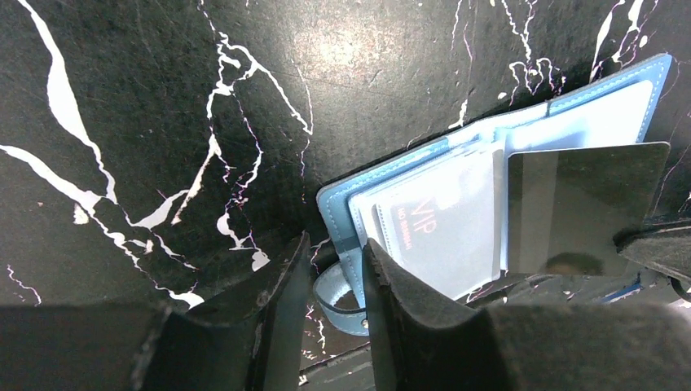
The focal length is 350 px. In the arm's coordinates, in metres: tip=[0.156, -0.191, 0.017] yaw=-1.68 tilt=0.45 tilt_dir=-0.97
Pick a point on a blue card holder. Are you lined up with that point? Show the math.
Blue card holder: at (596, 117)
Spot straight below the gripper: (333, 239)
Offset right in the image ≈ 0.119 m
Offset up in the image ≈ 0.043 m
Image right, in the arm's axes = (cos(yaw), sin(yaw)) = (cos(-1.68), sin(-1.68)) = (-0.109, -0.994)
Image up, in the arm's axes = (-sin(yaw), cos(yaw)) = (0.994, -0.109)
Move = offset right × image right + offset up × image up = 0.119 × (-0.109, -0.994) + 0.043 × (0.994, -0.109) = (0.030, -0.123) m
Target = tip + move = (0.156, -0.191) + (0.030, -0.123) = (0.186, -0.314) m
Length of the move = √(0.030² + (-0.123)²) = 0.127 m
Lined up (within 0.02 m)? 0.127 ≥ 0.02, so no
